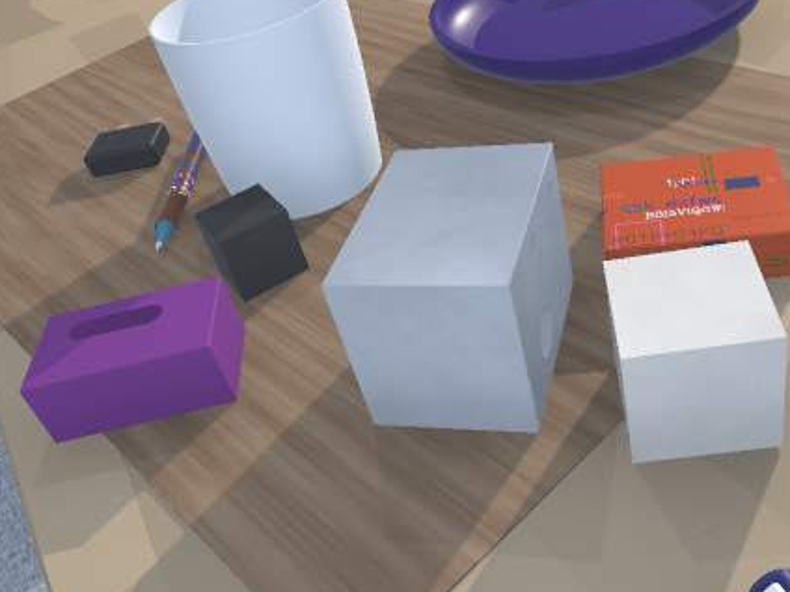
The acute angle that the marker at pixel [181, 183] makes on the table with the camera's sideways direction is 89 degrees.
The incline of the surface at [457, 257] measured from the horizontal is 0 degrees.
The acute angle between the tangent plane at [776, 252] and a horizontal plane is 90 degrees.
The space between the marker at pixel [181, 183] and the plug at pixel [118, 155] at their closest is 2 centimeters.
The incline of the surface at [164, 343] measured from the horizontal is 0 degrees.
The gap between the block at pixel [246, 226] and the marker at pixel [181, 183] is 4 centimeters.
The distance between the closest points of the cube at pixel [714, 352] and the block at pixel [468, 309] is 2 centimeters.
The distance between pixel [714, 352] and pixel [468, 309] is 7 centimeters.
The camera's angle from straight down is 53 degrees.
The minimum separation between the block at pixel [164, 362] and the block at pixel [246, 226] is 2 centimeters.
